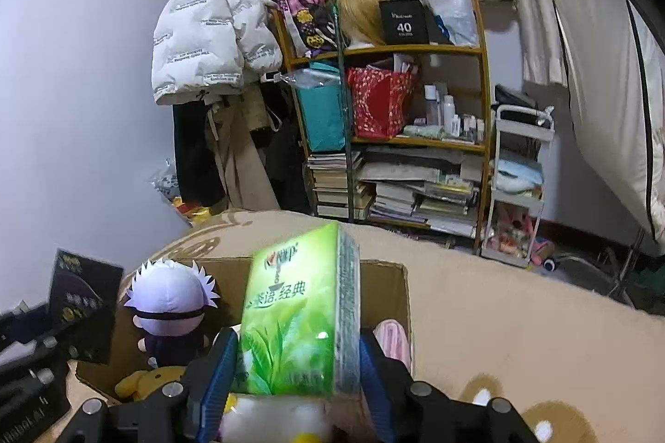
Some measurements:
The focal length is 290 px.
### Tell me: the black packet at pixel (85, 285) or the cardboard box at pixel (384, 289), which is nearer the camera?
the black packet

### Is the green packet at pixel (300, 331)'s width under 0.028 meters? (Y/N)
N

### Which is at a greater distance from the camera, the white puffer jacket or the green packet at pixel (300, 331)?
the white puffer jacket

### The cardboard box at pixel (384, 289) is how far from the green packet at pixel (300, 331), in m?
approx. 0.133 meters

